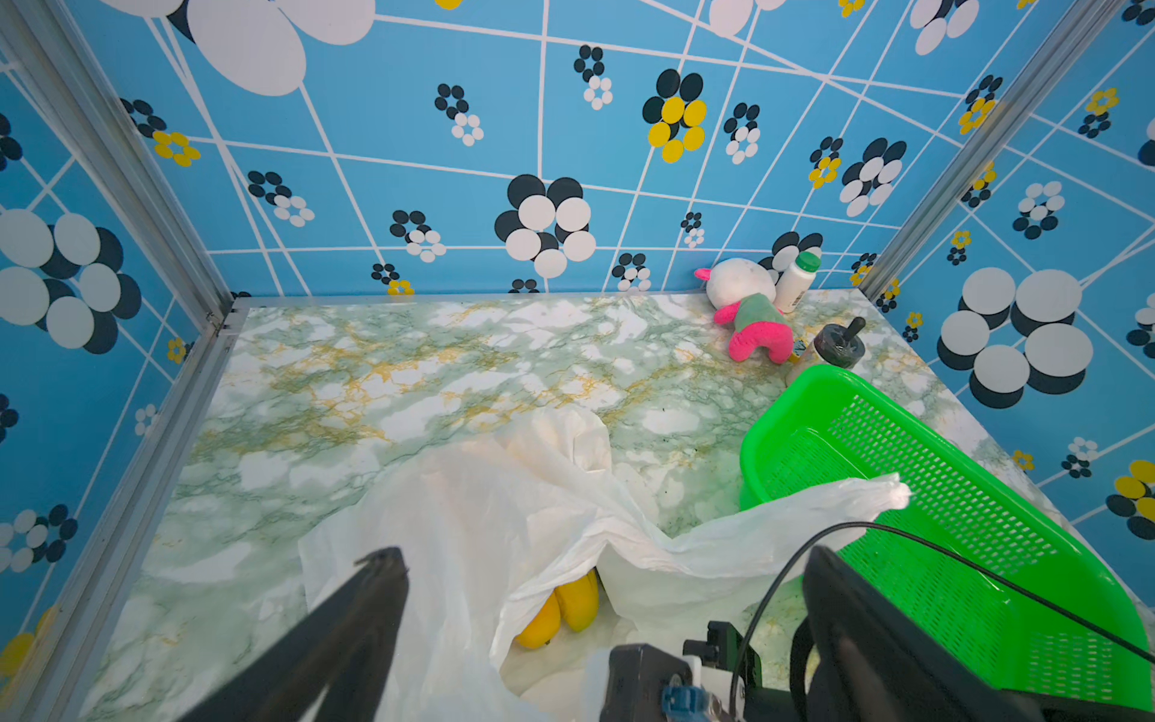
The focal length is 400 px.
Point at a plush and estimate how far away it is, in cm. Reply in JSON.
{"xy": [740, 284], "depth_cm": 68.1}
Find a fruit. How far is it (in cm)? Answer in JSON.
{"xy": [571, 603], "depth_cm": 37.1}
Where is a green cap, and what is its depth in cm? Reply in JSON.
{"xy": [808, 262], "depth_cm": 70.4}
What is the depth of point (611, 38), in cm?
47.6
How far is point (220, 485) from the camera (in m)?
0.405
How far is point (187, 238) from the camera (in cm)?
49.7
